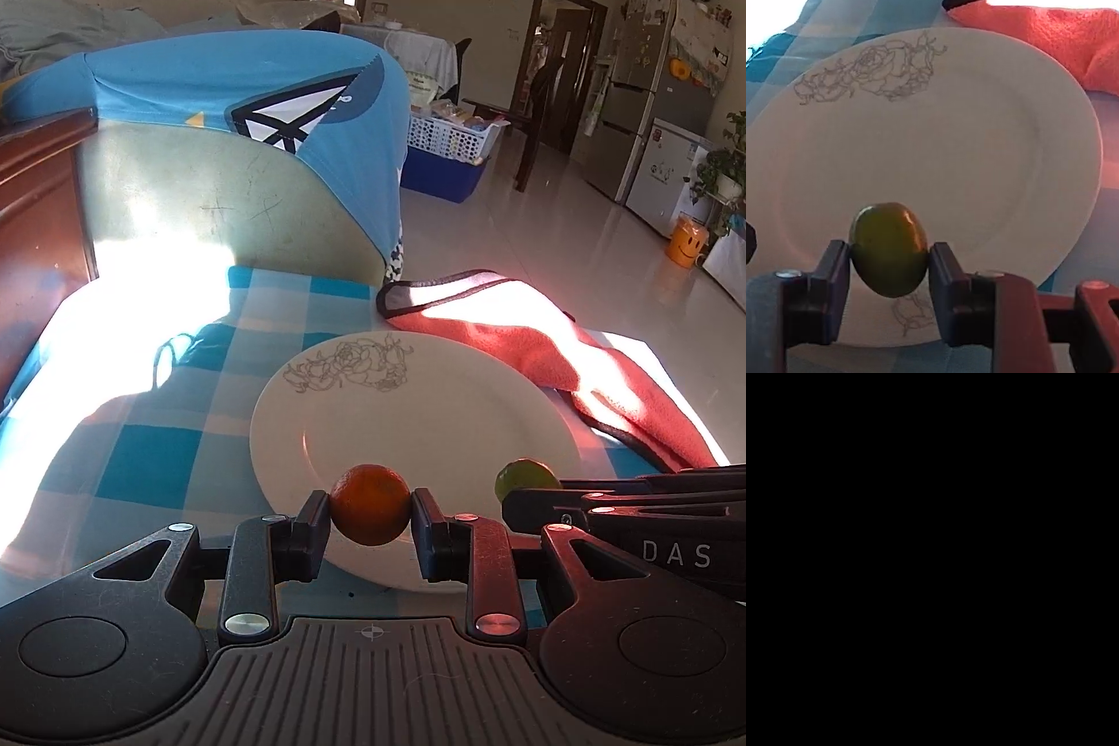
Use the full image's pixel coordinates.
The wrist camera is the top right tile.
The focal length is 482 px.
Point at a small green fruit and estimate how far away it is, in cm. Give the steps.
Location: (890, 250)
Endpoints: (873, 205), (906, 295)
Size in pixels = √((906 - 873)² + (295 - 205)²) = 96 px
Physical size ≈ 2.9 cm
Depth = focal length × physical size / size in pixels = 482 × 2.9 / 96 = 14.6 cm
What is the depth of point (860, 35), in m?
0.359
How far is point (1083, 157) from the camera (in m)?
0.211
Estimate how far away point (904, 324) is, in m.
0.184
